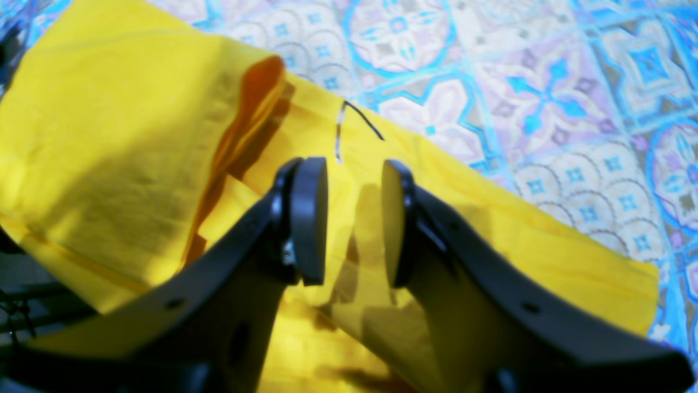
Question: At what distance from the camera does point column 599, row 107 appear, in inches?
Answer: Roughly 8.7 inches.

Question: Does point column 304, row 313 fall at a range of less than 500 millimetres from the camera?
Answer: yes

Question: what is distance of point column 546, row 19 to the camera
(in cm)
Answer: I'd estimate 23.2 centimetres.

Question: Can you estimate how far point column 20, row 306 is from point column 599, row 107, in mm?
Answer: About 451 millimetres.

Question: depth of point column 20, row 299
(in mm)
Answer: Its depth is about 214 millimetres.

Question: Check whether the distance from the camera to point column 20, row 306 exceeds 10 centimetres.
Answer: yes

